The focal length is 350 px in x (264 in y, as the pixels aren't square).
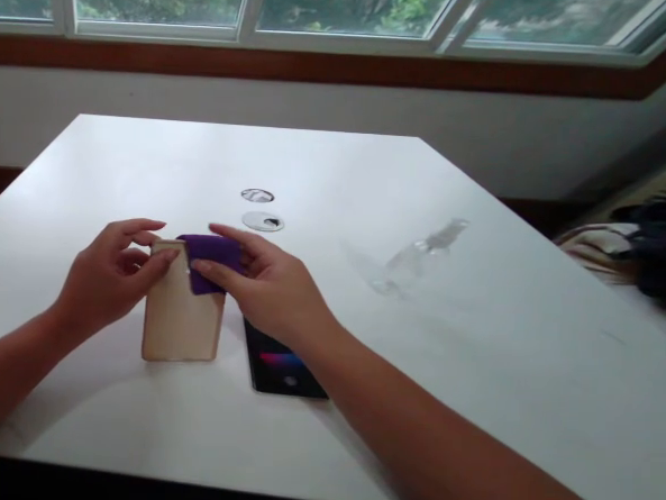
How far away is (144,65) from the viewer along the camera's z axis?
5.189 feet

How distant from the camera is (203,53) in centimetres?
156.0

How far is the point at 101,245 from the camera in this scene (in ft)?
0.80

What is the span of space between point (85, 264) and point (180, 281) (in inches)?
3.71

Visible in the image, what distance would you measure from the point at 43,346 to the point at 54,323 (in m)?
0.03

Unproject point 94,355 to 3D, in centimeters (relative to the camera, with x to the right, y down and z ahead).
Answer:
(-19.4, 13.0, 26.3)

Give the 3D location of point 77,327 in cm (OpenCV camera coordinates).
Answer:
(-19.3, 8.8, 23.7)

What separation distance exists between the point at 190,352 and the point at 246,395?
0.07 m

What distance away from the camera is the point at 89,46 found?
4.133ft

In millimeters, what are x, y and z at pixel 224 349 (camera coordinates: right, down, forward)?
(-100, 140, 366)

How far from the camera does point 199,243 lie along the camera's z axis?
309 millimetres

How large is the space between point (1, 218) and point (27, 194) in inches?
3.60

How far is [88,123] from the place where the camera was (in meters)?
0.76

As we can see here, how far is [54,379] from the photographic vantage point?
0.781 ft

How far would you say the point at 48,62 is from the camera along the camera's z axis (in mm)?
1269

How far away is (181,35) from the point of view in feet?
4.32

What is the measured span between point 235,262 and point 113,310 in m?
0.13
